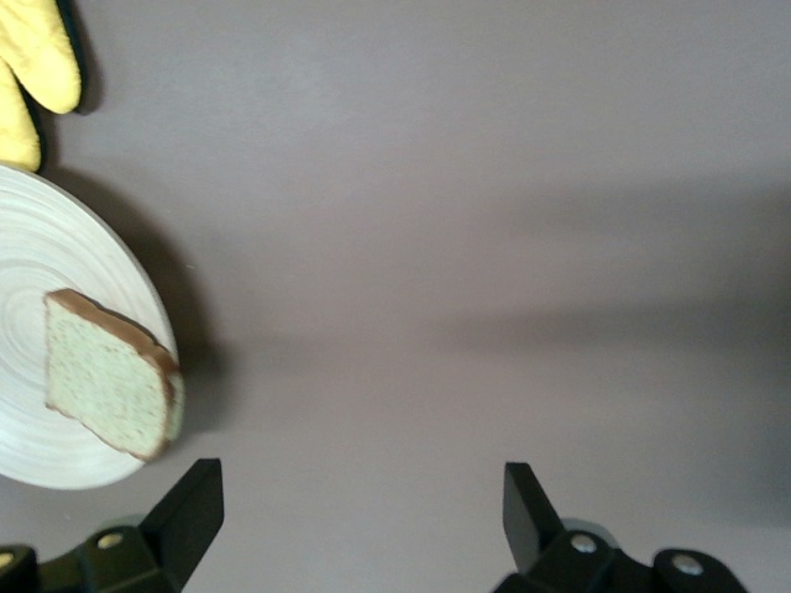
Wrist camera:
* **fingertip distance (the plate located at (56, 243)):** 351 millimeters.
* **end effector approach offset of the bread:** 219 millimeters.
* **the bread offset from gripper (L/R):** 217 millimeters to the left.
